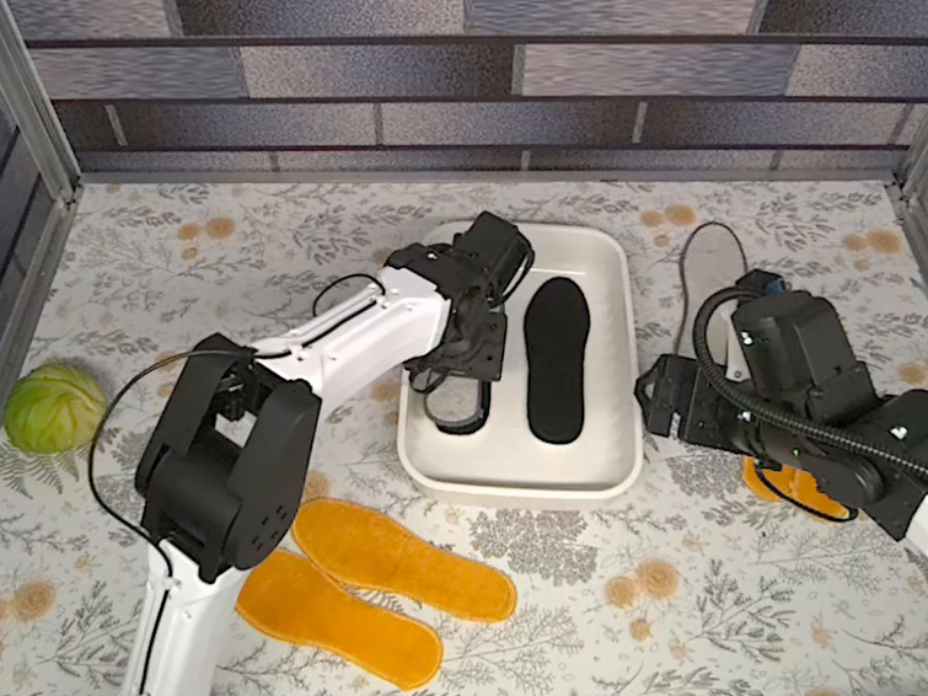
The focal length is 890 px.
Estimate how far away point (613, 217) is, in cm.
119.7
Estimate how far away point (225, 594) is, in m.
0.572
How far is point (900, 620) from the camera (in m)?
0.862
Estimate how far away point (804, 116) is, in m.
1.210
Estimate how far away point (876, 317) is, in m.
1.090
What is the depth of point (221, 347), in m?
0.583
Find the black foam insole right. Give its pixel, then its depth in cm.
(558, 314), 108.0 cm
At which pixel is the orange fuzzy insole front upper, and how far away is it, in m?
(350, 545), 0.899 m
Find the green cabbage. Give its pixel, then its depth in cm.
(57, 406), 91.7 cm
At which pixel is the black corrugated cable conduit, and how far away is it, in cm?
(814, 448), 57.8 cm
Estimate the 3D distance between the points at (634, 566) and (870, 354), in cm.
40.5
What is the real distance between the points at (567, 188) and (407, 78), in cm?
26.6
